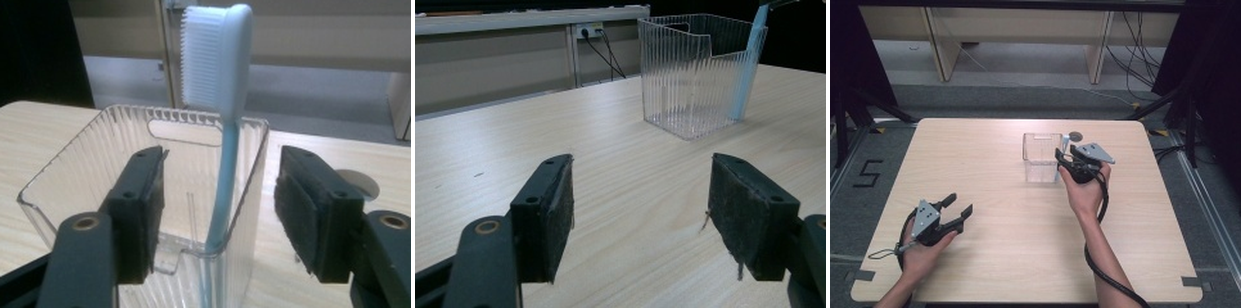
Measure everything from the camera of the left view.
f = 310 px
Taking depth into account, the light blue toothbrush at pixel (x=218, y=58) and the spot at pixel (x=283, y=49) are 145.9 cm apart.
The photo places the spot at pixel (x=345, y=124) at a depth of 160.7 cm.
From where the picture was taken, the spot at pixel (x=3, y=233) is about 27.2 cm away.
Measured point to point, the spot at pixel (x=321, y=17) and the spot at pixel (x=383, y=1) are 22.3 cm apart.
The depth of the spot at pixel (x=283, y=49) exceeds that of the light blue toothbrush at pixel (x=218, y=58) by 133.8 cm.
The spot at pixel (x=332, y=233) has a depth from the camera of 7.3 cm.
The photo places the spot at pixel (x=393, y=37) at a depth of 122.8 cm.
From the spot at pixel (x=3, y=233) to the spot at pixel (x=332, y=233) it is 29.7 cm.
